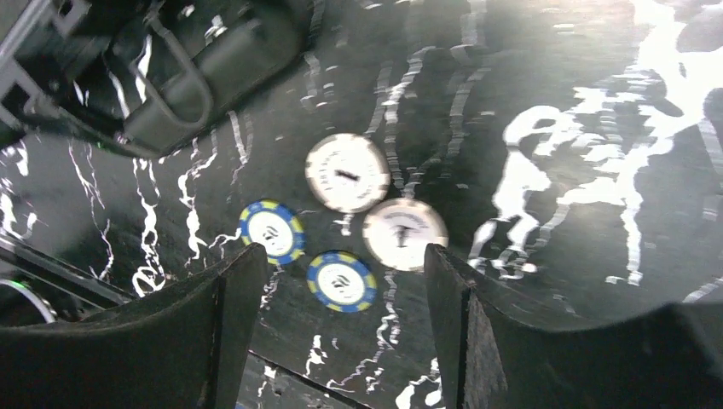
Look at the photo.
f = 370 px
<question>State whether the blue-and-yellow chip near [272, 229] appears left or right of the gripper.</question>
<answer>left</answer>
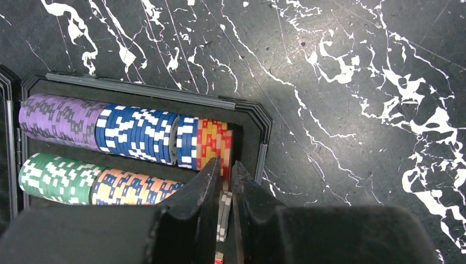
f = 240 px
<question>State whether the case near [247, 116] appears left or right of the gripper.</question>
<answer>right</answer>
